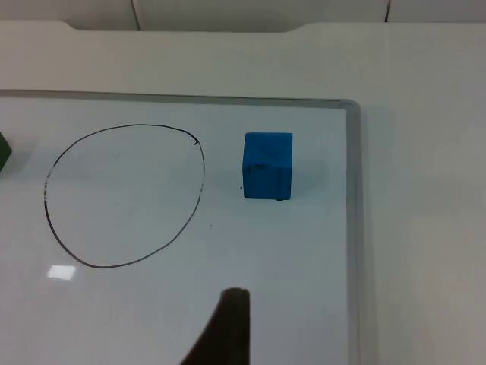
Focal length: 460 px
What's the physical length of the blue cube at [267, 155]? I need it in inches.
2.7 inches
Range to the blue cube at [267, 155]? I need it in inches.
17.5 inches
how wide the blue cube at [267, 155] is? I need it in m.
0.045 metres
